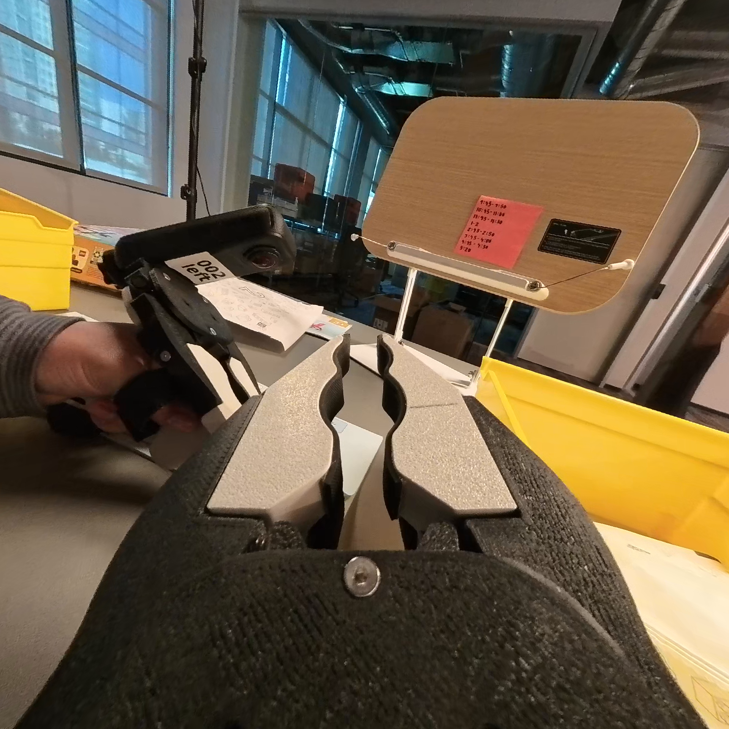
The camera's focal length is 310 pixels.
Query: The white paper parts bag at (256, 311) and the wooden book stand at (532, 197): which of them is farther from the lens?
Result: The white paper parts bag.
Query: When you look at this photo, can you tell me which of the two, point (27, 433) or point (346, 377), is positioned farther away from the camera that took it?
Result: Point (346, 377).
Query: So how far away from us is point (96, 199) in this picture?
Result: 252 cm.
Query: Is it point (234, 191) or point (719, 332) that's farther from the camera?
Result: Point (234, 191).
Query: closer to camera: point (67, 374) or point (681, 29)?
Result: Point (67, 374).
